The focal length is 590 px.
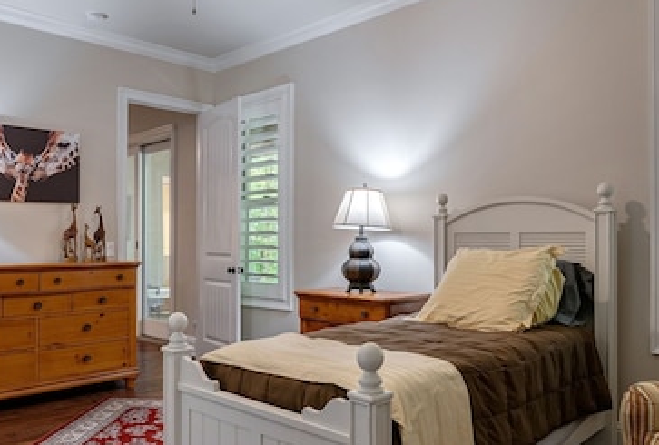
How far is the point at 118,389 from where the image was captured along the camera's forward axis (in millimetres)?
4260

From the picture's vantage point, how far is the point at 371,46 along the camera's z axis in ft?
13.8

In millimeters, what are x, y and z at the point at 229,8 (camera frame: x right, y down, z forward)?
(-716, -1522, 4208)

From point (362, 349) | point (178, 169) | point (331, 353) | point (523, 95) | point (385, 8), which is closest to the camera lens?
point (362, 349)

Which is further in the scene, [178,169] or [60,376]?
[178,169]

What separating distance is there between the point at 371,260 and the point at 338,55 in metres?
1.60

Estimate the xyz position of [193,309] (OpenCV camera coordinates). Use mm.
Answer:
(-1337, 852, 5722)

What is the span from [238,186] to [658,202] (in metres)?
3.10

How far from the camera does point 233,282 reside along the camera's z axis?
16.0ft

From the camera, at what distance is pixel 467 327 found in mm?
2703

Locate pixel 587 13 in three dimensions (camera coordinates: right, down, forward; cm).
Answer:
(135, -110, 320)

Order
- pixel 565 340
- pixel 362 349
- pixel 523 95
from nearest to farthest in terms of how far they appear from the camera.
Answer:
pixel 362 349
pixel 565 340
pixel 523 95

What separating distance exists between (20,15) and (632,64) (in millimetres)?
3958

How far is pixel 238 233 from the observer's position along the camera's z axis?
494 cm

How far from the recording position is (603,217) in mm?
2929

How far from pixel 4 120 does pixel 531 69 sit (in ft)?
11.7

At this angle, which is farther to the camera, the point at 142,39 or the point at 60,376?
the point at 142,39

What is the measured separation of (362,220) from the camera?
3.78m

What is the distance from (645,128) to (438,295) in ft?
4.24

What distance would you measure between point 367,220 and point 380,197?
0.20m

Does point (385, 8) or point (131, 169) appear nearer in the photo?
point (385, 8)

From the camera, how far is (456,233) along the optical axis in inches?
141

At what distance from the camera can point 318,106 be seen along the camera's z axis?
4553mm
